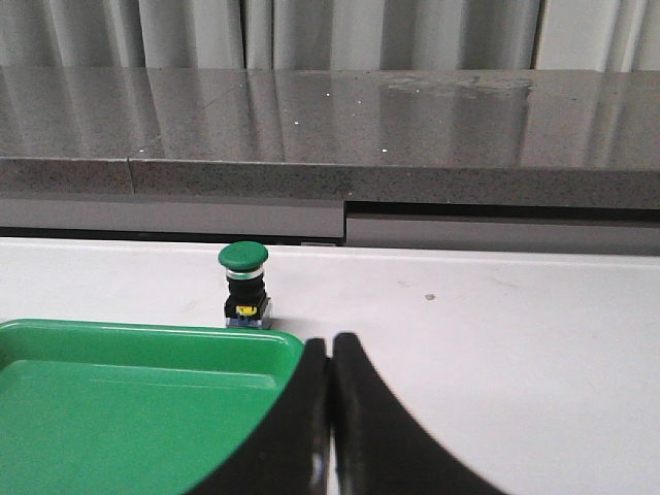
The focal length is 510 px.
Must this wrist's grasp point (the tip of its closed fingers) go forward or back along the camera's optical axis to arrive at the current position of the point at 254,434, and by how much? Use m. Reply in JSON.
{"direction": "back", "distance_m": 0.041}

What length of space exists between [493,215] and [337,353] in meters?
0.48

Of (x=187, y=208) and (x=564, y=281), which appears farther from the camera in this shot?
(x=187, y=208)

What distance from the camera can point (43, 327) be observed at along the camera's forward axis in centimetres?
39.4

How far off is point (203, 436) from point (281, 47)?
81.3cm

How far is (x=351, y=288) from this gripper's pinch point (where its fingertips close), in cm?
37.1

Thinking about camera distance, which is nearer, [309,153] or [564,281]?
[564,281]

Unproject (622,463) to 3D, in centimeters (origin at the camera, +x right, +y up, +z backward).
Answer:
(17.9, -13.8, -30.9)

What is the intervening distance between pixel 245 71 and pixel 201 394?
776 mm

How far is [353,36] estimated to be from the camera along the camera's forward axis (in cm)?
94.4

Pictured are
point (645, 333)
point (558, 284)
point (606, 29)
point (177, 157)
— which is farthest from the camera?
point (606, 29)

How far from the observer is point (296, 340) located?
374 mm

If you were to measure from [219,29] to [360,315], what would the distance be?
0.76 metres

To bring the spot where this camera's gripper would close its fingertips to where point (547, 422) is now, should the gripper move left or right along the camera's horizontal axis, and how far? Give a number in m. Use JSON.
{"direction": "right", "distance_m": 0.142}

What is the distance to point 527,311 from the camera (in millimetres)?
449

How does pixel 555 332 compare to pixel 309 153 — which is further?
pixel 309 153

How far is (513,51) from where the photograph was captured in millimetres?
996

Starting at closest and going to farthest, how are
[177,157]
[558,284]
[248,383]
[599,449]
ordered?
[599,449] < [248,383] < [558,284] < [177,157]

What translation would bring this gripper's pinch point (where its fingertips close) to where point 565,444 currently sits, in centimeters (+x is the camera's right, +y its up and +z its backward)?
(14.7, -10.0, -20.5)

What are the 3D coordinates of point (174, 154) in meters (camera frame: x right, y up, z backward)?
(-0.162, 0.087, -0.544)

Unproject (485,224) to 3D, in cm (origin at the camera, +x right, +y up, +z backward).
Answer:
(16.8, 1.2, -54.0)

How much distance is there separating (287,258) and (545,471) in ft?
1.02

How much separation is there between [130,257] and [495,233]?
1.283 feet

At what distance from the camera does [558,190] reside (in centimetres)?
49.7

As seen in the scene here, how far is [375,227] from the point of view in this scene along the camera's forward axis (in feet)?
1.82

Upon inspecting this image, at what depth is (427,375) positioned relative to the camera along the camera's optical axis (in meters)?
0.38

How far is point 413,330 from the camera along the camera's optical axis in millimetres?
427
